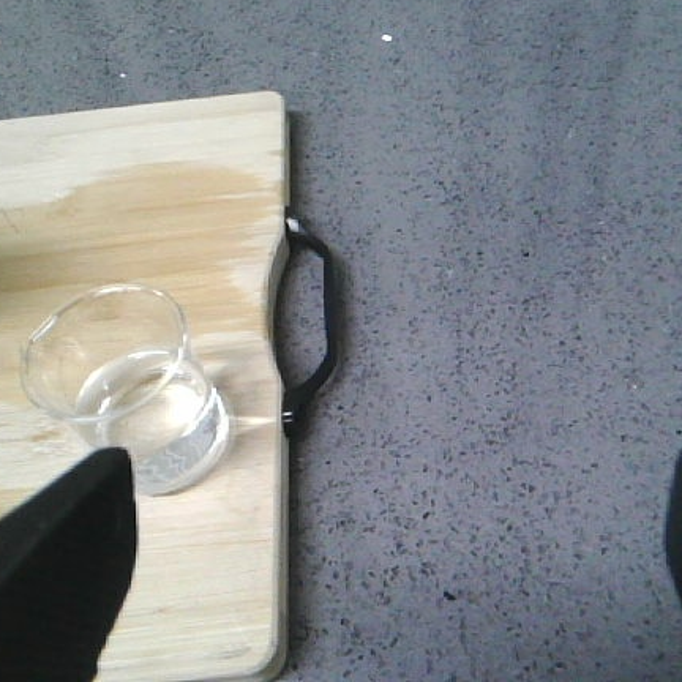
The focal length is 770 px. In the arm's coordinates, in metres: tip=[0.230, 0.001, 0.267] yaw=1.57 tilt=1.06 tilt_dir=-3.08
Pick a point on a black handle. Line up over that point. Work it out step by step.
Black handle: at (299, 397)
Spot straight below the gripper: below the image
Offset right in the image ~ -0.057 m
Offset up in the image ~ 0.105 m
Image right, in the arm's axes = (cos(yaw), sin(yaw)) = (cos(1.57), sin(1.57)) = (0.001, 1.000)
Image up, in the arm's axes = (-sin(yaw), cos(yaw)) = (-1.000, 0.001)
Move = offset right * image right + offset up * image up = -0.057 * (0.001, 1.000) + 0.105 * (-1.000, 0.001) = (-0.105, -0.057) m
Target = tip + move = (0.230, 0.001) + (-0.105, -0.057) = (0.125, -0.056) m
Length of the move = sqrt((-0.105)**2 + (-0.057)**2) = 0.119 m
Lined up before moving (within 0.02 m)? 0.119 >= 0.02, so no
